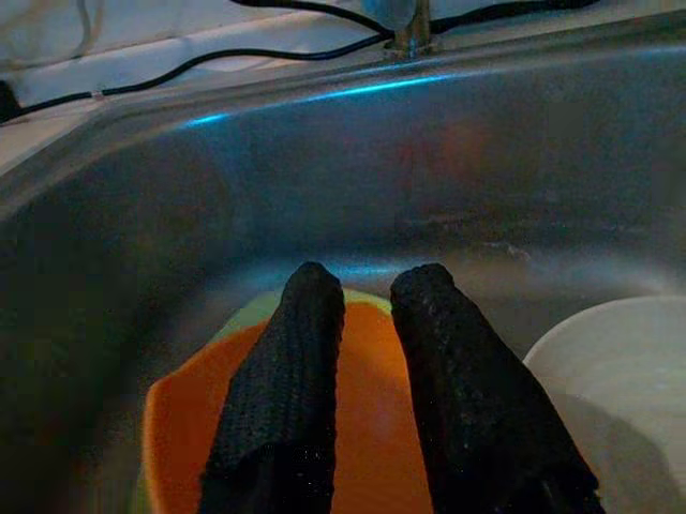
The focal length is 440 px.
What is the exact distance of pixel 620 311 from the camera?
0.869 ft

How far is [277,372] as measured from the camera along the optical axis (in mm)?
64

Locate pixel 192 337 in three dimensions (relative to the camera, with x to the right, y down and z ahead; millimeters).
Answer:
(-123, 69, 348)

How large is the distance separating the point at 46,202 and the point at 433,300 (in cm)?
28.3

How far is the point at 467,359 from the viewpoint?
0.066 meters

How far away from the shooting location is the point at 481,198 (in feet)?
1.064

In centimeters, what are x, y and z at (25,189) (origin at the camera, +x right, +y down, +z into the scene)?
(-20.2, -4.1, 27.0)

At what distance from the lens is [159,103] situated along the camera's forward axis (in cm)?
34.9

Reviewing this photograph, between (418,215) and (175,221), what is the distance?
19.2 centimetres

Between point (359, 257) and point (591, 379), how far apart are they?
0.191m

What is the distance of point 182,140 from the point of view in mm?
320

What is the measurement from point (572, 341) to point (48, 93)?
0.505 meters

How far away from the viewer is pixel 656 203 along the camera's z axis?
0.280m

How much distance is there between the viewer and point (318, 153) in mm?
322

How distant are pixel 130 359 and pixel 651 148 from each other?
0.383m

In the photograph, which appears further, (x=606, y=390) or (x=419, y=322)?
(x=606, y=390)

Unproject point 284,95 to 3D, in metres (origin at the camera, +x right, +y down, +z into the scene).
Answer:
(-0.042, -0.115, 0.311)

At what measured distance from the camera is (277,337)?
0.071 metres

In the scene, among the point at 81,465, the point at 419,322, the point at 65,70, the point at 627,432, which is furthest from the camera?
the point at 65,70

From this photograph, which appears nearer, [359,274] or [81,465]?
[81,465]

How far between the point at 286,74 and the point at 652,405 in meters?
0.334

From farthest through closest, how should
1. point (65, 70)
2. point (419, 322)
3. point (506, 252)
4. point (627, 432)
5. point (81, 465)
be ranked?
1. point (65, 70)
2. point (506, 252)
3. point (81, 465)
4. point (627, 432)
5. point (419, 322)
